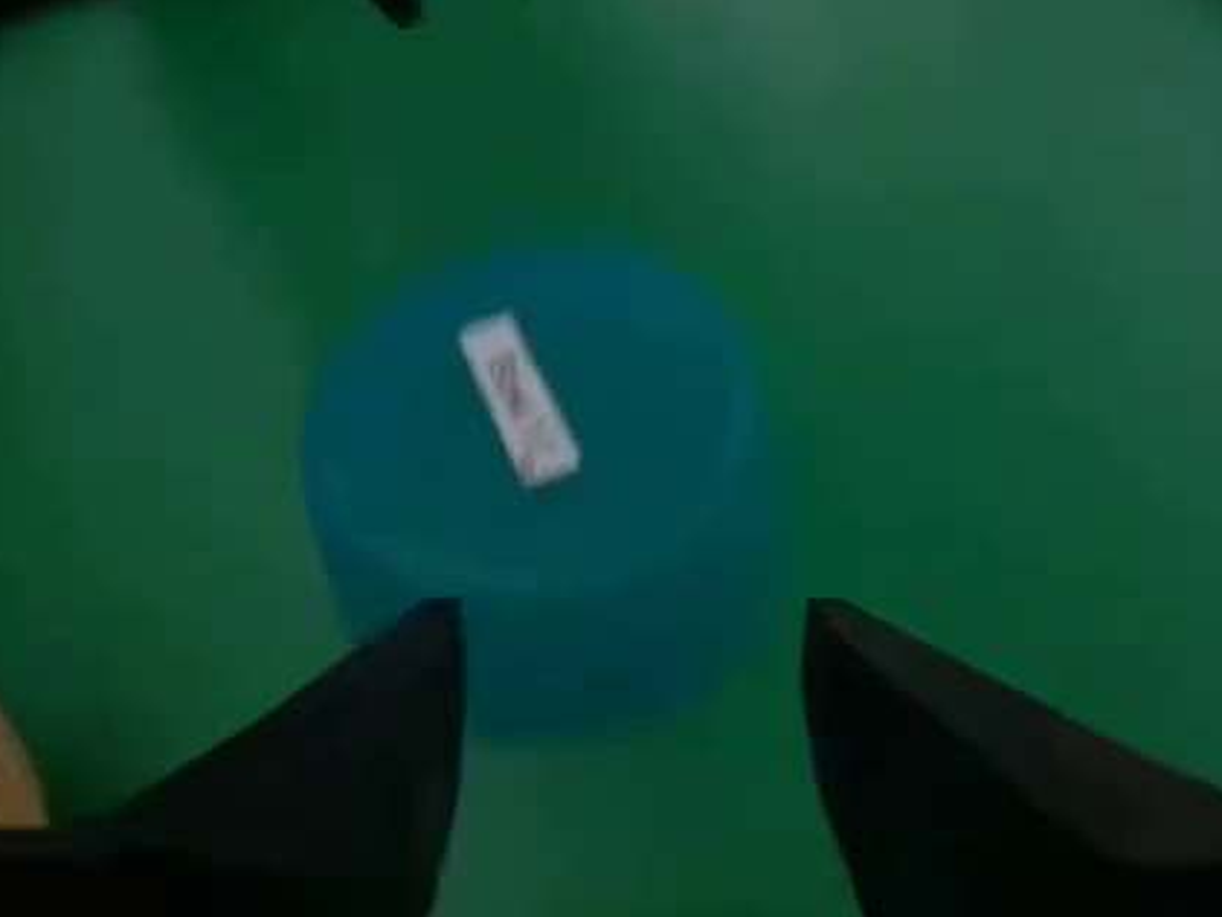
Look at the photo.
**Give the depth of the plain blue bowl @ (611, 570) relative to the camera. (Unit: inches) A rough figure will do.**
Approximately 7 in.

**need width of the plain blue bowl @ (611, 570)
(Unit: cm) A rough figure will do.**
Looks like 9 cm.

